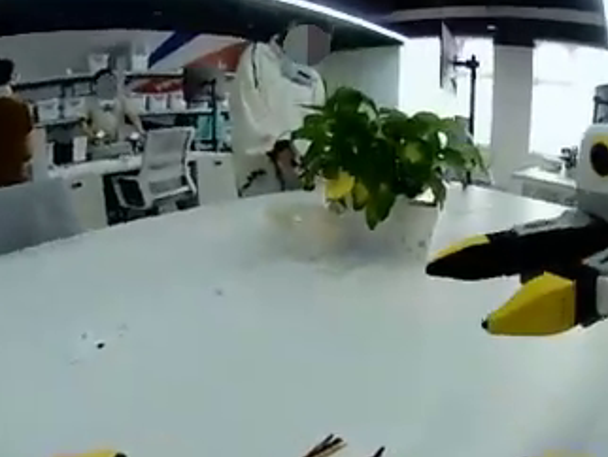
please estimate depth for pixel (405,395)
Somewhere near 37.2 cm.

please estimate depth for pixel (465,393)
Somewhere near 36.9 cm.

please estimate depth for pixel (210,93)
Somewhere near 442.5 cm.

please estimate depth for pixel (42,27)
Somewhere near 406.0 cm.

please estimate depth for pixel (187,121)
Somewhere near 503.9 cm.

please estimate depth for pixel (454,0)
Somewhere near 471.8 cm.

